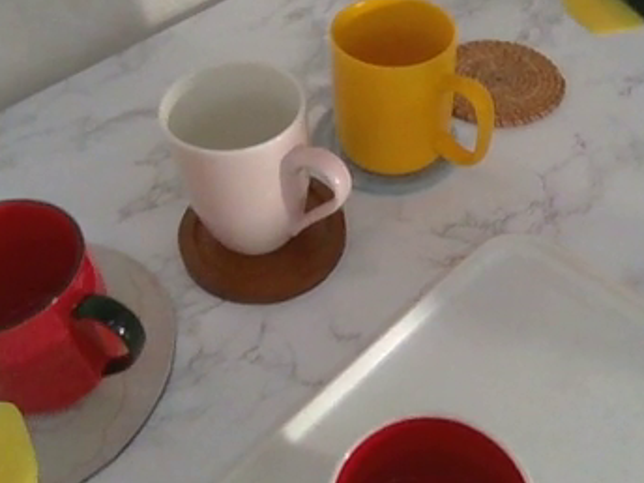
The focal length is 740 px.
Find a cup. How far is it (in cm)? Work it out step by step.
Location: (397, 81)
Edges: (333, 93), (459, 75)
Apparent size = sqrt((459 - 333)^2 + (93 - 75)^2) = 127 px
True size: about 8.1 cm
Distance from the camera = focal length * true size / apparent size = 740 * 8.1 / 127 = 47.2 cm
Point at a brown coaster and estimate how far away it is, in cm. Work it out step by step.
Location: (272, 278)
Edges: (182, 257), (339, 257)
Apparent size = 339 - 182 = 157 px
True size: about 10.0 cm
Distance from the camera = focal length * true size / apparent size = 740 * 10.0 / 157 = 47.1 cm
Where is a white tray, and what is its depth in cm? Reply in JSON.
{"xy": [639, 425], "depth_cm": 39.3}
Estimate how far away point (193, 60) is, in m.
0.617
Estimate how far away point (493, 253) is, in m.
0.470
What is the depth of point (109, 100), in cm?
58.4
